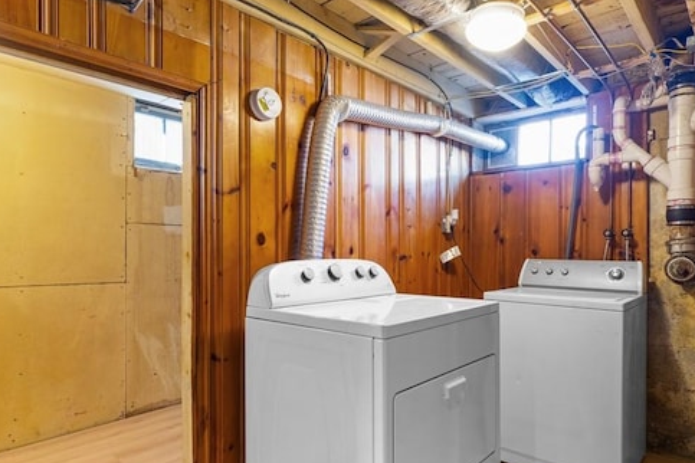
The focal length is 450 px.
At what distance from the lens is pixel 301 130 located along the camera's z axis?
2.22 metres

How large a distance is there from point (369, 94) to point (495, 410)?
70.7 inches

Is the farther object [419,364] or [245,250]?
[245,250]

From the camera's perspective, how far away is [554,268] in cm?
274

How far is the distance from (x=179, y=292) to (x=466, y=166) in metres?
2.39

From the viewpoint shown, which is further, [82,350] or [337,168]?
[82,350]

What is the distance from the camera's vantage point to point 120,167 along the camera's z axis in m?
3.25

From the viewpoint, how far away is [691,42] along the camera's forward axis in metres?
2.14

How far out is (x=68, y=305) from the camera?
117 inches

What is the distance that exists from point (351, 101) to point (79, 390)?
8.30 feet

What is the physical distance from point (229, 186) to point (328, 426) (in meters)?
1.04

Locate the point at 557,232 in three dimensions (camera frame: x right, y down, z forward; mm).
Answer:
(1410, 8, 2930)

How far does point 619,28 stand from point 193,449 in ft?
9.47

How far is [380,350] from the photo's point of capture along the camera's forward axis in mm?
1297

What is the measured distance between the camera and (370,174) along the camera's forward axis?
261cm

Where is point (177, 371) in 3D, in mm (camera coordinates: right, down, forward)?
(-1289, 1078, 3444)

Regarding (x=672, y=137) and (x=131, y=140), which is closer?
(x=672, y=137)

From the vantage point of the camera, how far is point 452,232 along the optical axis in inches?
127

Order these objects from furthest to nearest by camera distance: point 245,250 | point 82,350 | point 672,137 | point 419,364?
point 82,350, point 672,137, point 245,250, point 419,364

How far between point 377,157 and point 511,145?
1374 mm

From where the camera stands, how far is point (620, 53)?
261cm

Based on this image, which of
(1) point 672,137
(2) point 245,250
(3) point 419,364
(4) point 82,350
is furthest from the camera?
(4) point 82,350

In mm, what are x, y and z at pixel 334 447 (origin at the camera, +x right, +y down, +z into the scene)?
(-40, 698, 1407)
